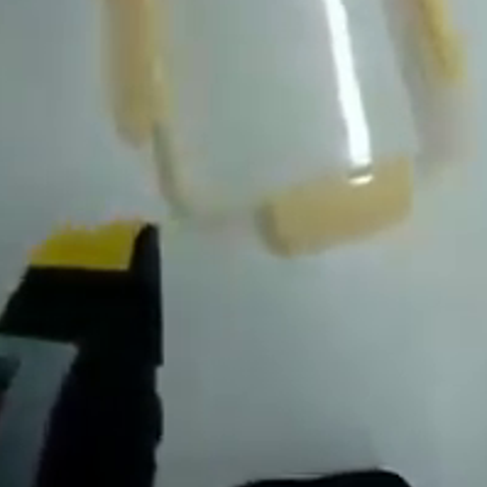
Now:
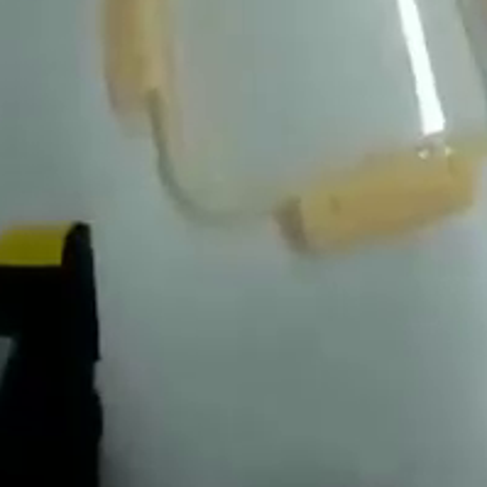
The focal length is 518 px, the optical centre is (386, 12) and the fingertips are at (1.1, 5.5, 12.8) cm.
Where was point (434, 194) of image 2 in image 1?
[383, 206]
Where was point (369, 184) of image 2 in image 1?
[330, 196]
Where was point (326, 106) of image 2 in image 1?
[292, 135]
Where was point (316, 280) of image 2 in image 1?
[288, 274]
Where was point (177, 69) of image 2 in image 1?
[173, 98]
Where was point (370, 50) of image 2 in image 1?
[322, 90]
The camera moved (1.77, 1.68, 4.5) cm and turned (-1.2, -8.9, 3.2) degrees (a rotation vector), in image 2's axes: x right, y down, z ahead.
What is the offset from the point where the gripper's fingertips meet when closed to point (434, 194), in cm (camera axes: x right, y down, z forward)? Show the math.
Match in image 1: (383, 206)
Lens distortion: too large to triangulate
Depth ≈ 17.5 cm
Right of the camera ≈ 1.7 cm
Down from the camera ≈ 6.5 cm
Offset = (right, down, depth) − fingertips = (1.7, 6.5, 17.5) − (1.1, 5.5, 12.8) = (0.6, 1.0, 4.7) cm
Between the fingers? no
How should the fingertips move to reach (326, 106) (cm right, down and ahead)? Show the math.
Match in image 1: (292, 135)
Lens distortion: small
Corrected for the turn = (292, 135) rotated by (1.2, 8.9, -3.2) degrees = (380, 125)
Disparity in x = 380 − 326 = 54 px
Pixels from centre = 380 − 386 = -6 px
Depth = (focal length × move right − pixels from centre × move ahead) ÷ disparity = (518 × 1.77 − (-6) × 4.5) ÷ 54 = (916.86 − (-27)) ÷ 54 = 943.86 ÷ 54 = 17.5 cm
Right of the camera = (x − centre x) × depth ÷ focal length = (326 − 386) × 17.5 ÷ 518 = -2.0 cm
Down from the camera = (y − centre y) × depth ÷ focal length = (106 − 12) × 17.5 ÷ 518 = 3.2 cm
Offset = (right, down, depth) − fingertips = (-2.0, 3.2, 17.5) − (1.1, 5.5, 12.8) = (-3.1, -2.3, 4.7) cm
Between the fingers? no
